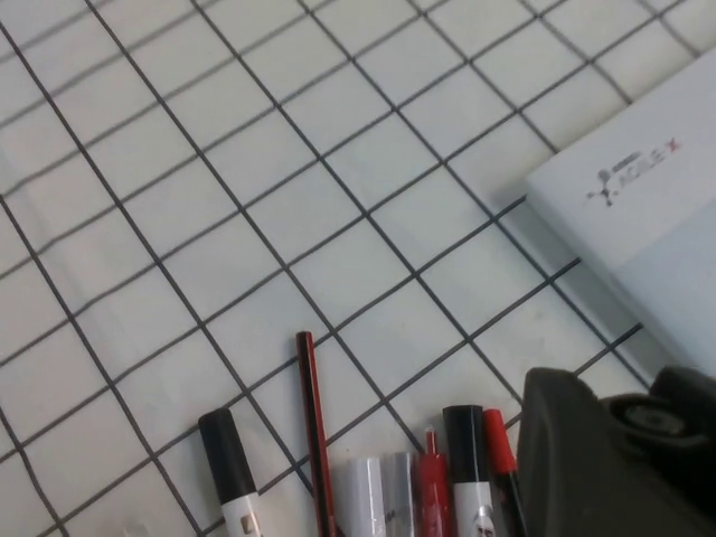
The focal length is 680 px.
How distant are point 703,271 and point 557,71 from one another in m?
0.13

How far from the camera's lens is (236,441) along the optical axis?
0.29m

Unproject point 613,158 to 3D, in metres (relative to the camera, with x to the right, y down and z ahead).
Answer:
(0.120, -0.054, 0.311)

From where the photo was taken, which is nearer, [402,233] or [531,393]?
[531,393]

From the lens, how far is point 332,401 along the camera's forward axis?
29.8 centimetres

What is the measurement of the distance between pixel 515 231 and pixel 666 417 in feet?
0.71

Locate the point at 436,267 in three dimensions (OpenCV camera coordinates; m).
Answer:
(0.040, -0.004, 0.317)

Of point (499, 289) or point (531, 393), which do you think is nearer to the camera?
point (531, 393)

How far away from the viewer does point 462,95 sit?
34.8 centimetres

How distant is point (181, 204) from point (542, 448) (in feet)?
0.88

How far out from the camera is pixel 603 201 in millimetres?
303

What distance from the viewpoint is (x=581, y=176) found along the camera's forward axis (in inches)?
12.14

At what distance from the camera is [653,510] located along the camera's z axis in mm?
68

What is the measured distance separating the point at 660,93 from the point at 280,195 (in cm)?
18.7

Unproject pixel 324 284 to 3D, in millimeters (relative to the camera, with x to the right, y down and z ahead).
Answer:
(-12, 3, 317)

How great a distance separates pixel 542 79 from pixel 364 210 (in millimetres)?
116

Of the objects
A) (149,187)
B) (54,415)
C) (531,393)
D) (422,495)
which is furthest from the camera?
(149,187)

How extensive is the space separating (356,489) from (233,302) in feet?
0.34

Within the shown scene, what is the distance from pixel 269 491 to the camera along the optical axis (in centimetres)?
28.7

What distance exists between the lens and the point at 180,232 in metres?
0.33

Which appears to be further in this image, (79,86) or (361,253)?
(79,86)

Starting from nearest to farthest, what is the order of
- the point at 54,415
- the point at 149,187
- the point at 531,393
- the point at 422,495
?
the point at 531,393
the point at 422,495
the point at 54,415
the point at 149,187

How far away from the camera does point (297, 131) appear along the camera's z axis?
0.35m
